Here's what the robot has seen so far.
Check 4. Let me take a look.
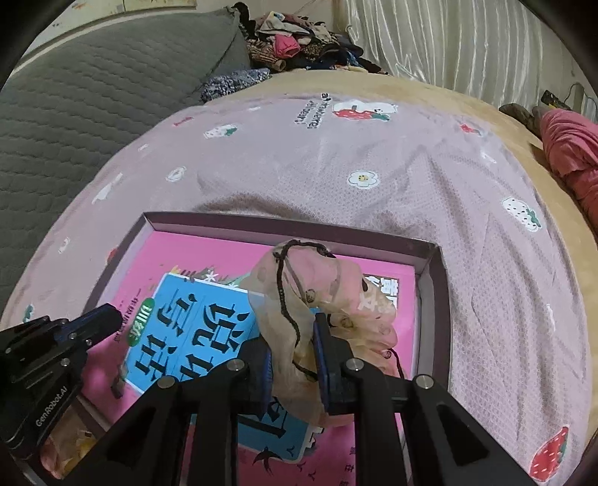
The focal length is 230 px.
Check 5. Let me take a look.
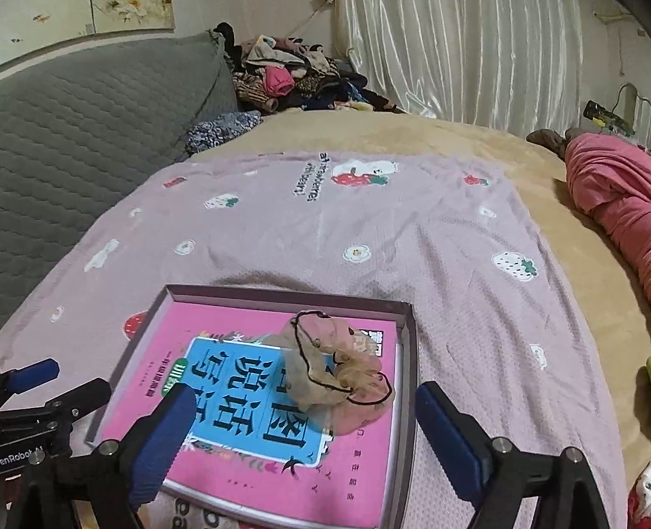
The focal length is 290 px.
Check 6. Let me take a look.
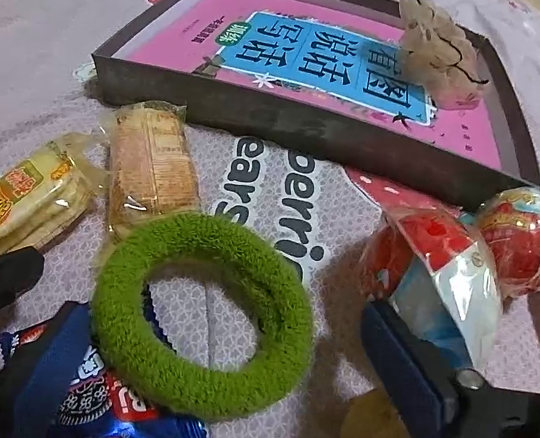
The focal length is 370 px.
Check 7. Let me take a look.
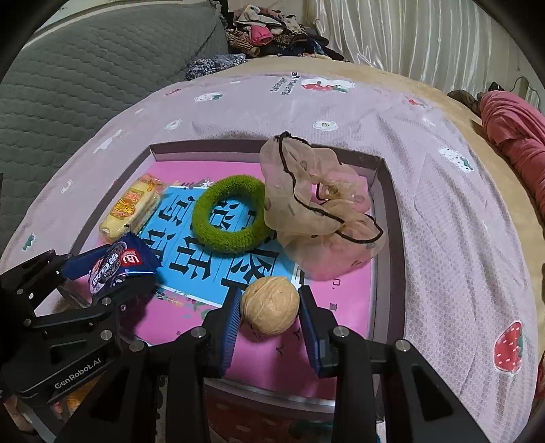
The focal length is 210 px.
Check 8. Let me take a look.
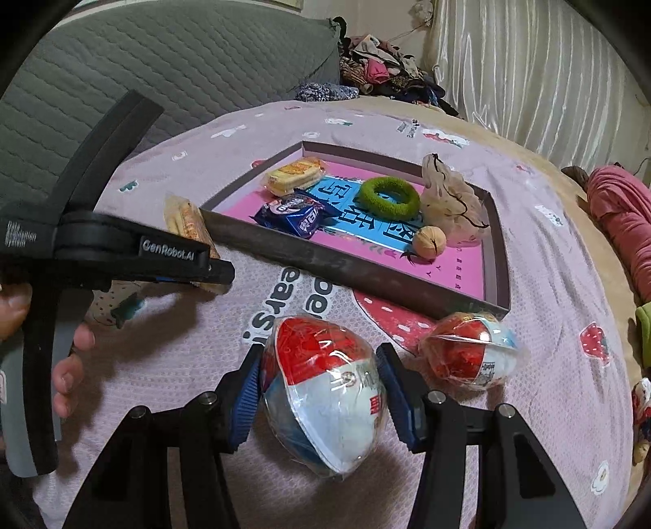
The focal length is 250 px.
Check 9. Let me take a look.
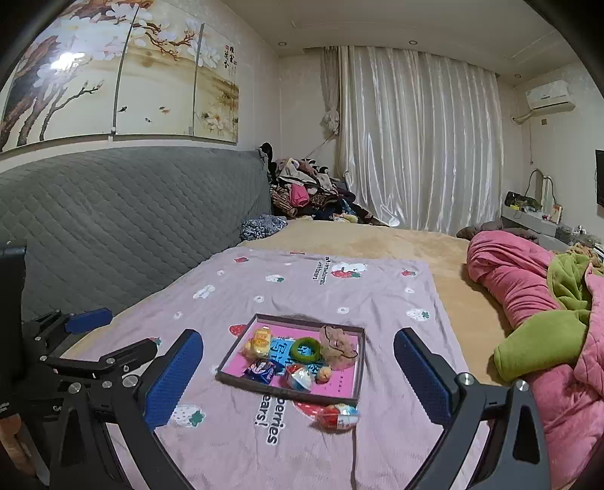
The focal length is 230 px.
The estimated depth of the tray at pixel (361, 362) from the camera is 0.48 m.
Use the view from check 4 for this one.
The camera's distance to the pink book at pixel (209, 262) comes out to 0.20 m.
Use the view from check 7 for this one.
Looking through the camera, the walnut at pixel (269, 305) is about 0.10 m away.
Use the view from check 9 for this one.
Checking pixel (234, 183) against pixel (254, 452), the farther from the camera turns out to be pixel (234, 183).
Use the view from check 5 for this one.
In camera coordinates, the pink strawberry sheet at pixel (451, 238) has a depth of 0.40 m.
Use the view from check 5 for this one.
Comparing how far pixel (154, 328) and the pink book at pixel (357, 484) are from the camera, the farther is pixel (154, 328).
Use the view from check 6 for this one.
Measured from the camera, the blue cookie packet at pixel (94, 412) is 0.09 m away.
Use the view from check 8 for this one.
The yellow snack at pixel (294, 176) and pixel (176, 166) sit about 0.26 m from each other.
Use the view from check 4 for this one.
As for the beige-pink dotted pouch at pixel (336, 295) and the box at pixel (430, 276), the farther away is the box.
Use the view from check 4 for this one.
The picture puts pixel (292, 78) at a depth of 0.82 m.
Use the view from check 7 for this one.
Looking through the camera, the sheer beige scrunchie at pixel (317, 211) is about 0.13 m away.
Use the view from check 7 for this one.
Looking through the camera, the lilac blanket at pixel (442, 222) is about 0.16 m away.
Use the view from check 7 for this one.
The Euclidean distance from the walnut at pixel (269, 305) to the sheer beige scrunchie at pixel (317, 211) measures 0.06 m.
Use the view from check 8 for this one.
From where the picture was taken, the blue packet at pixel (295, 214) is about 0.22 m away.
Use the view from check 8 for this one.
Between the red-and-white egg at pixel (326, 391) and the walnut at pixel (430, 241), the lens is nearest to the red-and-white egg.
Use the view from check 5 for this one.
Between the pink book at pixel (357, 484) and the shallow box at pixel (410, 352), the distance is 0.13 m.
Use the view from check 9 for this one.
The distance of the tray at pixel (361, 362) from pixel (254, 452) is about 0.31 m.
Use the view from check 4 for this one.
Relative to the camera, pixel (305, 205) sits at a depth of 0.22 m.
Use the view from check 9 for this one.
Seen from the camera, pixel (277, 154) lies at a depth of 2.54 m.
